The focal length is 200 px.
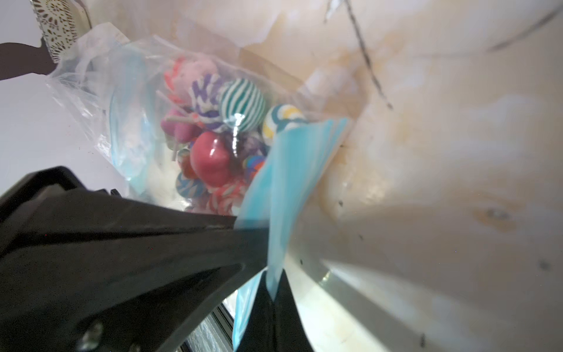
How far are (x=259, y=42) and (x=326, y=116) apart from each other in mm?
42

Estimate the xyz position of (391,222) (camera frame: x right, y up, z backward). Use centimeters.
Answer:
(3.8, -1.6, -6.5)

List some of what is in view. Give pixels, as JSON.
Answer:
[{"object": "blue zip strip", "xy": [292, 170]}]

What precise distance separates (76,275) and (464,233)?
0.106m

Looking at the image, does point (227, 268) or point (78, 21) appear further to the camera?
point (78, 21)

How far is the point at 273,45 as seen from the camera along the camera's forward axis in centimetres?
7.8

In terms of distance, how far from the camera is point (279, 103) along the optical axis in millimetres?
83

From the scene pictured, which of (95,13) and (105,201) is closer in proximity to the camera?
(105,201)

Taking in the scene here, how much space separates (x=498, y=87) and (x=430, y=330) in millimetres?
70

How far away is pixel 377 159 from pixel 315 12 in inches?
1.91

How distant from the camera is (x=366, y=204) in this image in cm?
6.9

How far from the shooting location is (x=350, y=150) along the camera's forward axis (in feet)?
0.222

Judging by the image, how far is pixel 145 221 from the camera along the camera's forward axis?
7.2 cm

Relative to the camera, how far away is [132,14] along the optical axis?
17.6cm

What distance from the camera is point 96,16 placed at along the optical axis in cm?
28.1

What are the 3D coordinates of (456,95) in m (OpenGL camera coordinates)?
(0.042, 0.016, -0.046)

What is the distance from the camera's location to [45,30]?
29.6 centimetres

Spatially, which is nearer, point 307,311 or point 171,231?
point 171,231
